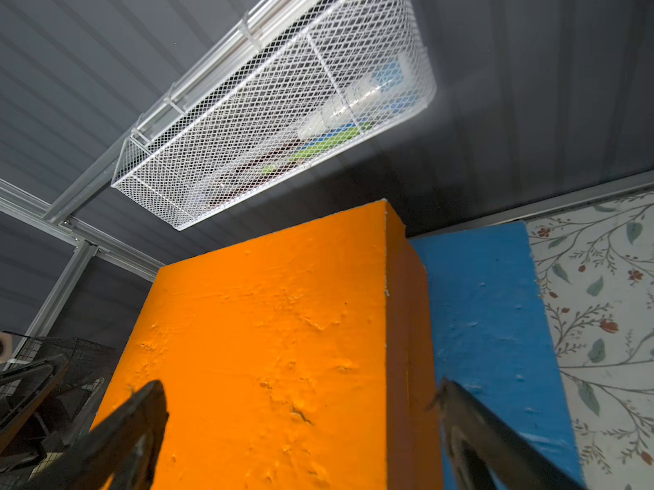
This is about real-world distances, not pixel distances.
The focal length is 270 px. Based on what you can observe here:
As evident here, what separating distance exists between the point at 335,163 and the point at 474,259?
0.897 feet

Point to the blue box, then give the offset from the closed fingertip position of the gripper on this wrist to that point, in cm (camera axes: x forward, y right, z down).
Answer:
[485, 305], offset (15.4, 14.3, -0.1)

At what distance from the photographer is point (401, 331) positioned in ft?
0.612

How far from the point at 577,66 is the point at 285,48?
35.7 cm

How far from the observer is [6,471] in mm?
237

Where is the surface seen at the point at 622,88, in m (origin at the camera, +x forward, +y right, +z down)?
(0.362, 0.357, -0.178)

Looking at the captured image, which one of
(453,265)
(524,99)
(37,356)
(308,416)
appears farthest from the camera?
(37,356)

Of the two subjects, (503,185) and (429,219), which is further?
(429,219)

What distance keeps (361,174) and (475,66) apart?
20.5 cm

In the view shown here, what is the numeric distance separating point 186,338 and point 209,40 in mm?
319

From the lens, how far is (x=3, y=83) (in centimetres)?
35.3

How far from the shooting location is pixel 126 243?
703 mm

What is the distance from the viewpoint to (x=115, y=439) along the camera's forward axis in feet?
0.221

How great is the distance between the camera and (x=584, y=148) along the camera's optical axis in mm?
432

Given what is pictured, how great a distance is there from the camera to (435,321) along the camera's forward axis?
0.867ft

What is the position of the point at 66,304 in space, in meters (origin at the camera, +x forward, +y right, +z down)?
(0.593, -0.608, 0.129)

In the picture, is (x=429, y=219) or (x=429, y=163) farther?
(x=429, y=219)

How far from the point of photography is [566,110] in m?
0.384
